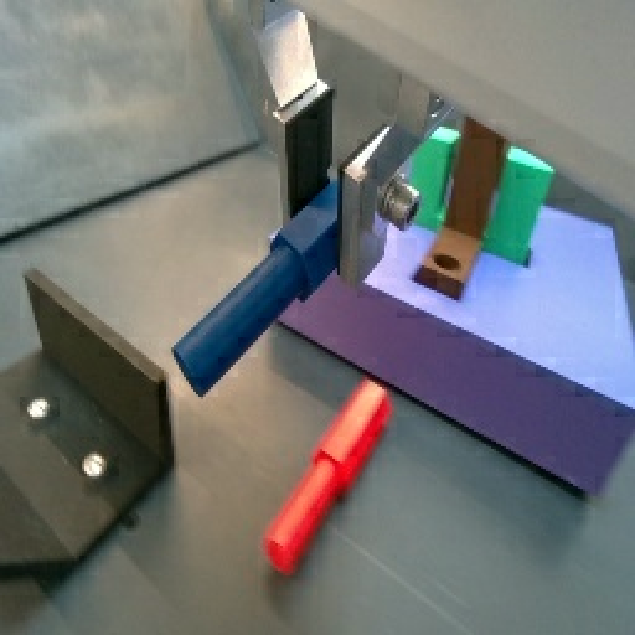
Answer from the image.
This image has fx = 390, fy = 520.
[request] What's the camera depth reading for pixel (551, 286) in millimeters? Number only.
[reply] 271
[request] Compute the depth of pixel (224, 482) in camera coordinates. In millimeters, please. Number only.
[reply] 208
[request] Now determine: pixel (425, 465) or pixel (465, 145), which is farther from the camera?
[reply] pixel (465, 145)
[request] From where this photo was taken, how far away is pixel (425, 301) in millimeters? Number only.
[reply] 242
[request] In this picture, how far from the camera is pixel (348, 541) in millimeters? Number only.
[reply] 192
